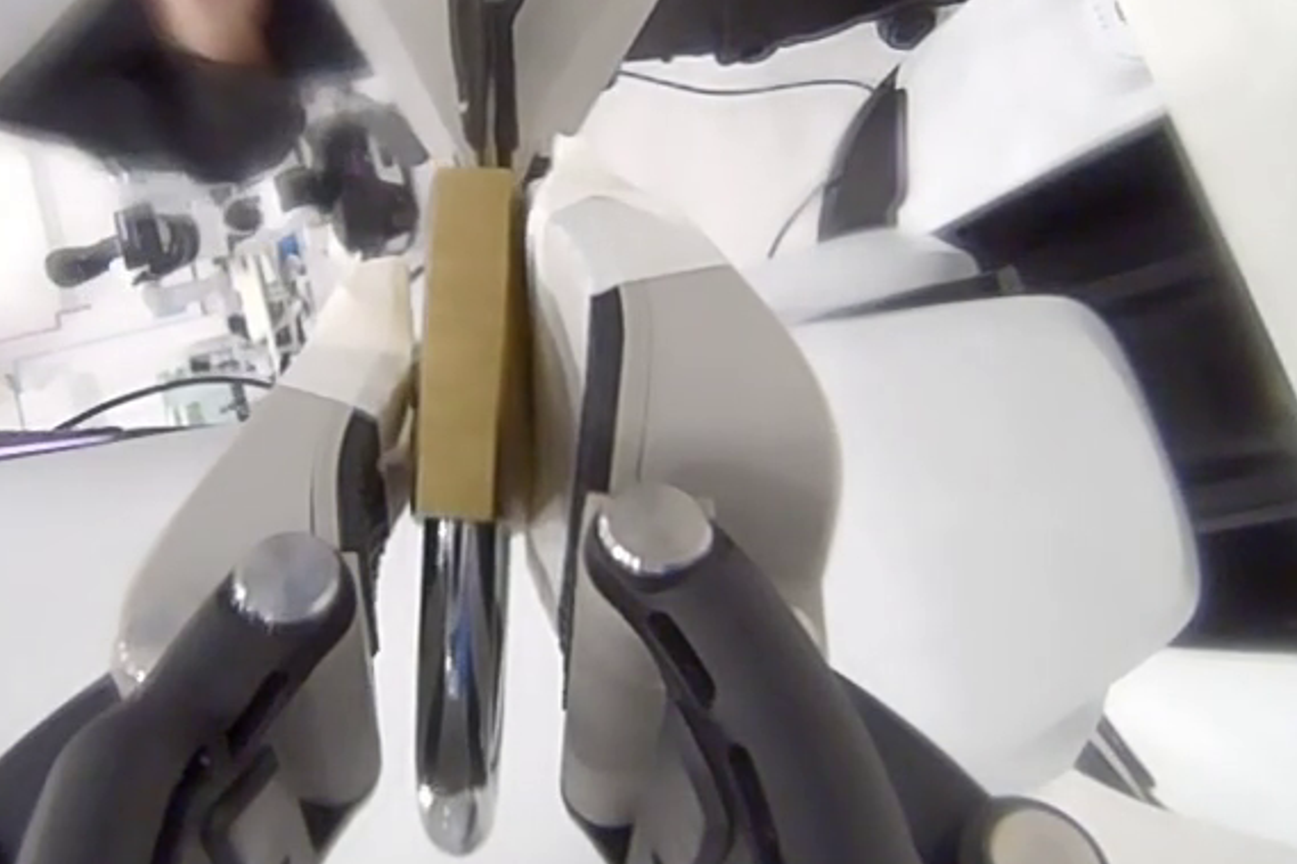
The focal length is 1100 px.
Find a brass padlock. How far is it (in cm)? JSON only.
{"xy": [472, 338], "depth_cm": 10.6}
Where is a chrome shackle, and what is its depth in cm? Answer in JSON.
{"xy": [454, 694], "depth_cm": 10.3}
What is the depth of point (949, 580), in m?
0.382
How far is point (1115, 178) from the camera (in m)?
0.672
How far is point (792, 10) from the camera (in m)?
0.869
